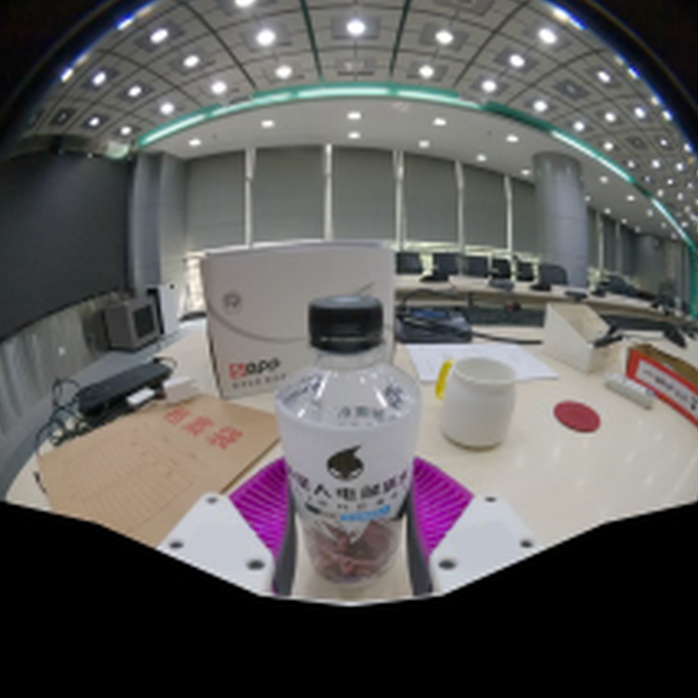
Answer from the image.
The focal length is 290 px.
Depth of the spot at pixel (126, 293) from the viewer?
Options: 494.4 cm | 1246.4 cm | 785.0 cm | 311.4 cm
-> 311.4 cm
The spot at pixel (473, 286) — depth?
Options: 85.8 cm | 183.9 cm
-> 183.9 cm
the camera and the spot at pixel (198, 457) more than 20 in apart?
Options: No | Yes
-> No
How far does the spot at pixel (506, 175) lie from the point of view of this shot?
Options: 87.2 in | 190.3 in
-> 190.3 in
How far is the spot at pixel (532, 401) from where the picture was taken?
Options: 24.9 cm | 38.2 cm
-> 38.2 cm
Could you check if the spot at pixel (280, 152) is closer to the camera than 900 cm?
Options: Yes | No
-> Yes
